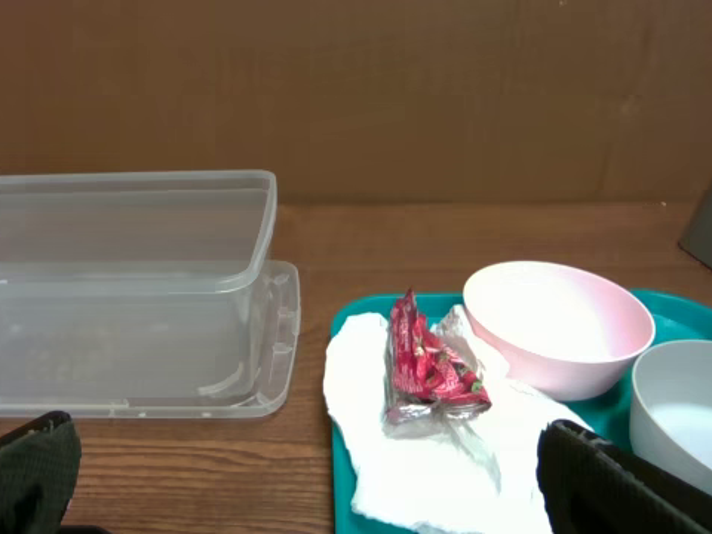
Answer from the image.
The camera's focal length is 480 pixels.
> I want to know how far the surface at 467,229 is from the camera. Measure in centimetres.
That's 56.2 cm.
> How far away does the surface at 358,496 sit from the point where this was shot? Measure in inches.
That's 9.6 in.
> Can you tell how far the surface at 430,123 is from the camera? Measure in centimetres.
Maybe 57.4 cm.
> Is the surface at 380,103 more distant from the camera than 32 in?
nope
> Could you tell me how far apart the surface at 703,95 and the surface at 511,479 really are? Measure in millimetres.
~535 mm
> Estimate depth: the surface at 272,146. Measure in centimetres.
That's 58.3 cm.
